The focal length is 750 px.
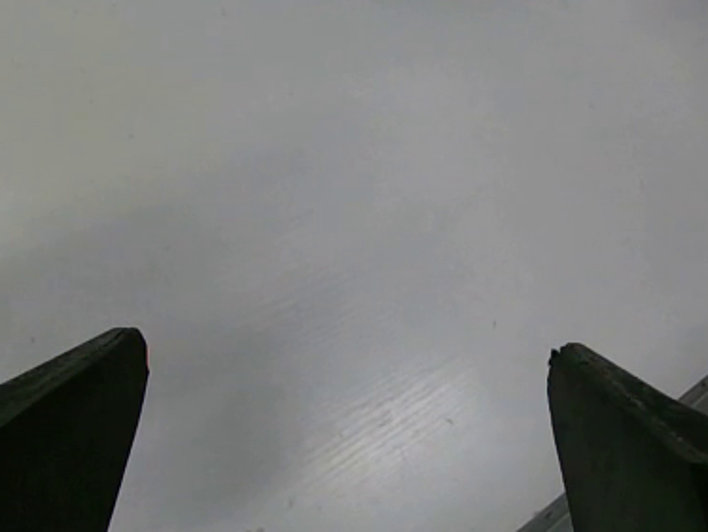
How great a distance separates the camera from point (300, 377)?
344mm

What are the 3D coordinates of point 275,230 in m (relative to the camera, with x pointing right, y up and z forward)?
(-0.036, 0.016, 0.342)

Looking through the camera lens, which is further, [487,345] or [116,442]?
[487,345]

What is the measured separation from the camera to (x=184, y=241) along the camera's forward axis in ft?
1.053

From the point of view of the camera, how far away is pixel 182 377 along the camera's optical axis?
1.042 feet

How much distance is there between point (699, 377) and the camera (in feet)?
1.587

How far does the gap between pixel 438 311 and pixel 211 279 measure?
12.2 centimetres

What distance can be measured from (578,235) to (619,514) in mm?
346

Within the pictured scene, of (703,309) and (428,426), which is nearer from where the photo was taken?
(428,426)

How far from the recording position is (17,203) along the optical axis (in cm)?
29.0

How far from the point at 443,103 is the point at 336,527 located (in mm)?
220

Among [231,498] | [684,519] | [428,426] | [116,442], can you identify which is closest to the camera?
[684,519]

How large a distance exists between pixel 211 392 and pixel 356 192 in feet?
0.386

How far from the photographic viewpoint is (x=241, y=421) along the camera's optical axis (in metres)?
0.329

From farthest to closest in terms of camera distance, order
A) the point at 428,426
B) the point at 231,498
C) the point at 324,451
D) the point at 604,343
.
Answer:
the point at 604,343 > the point at 428,426 > the point at 324,451 > the point at 231,498

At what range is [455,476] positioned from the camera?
0.384 meters

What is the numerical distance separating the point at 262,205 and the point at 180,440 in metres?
0.109

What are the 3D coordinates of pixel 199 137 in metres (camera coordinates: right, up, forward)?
(-0.067, 0.056, 0.327)

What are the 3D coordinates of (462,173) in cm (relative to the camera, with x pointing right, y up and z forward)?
(5.8, 4.9, 39.6)

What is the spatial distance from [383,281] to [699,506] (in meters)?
0.291

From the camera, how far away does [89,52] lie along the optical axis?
306 millimetres

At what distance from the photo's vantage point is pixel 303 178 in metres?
0.350

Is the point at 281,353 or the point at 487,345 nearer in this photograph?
the point at 281,353
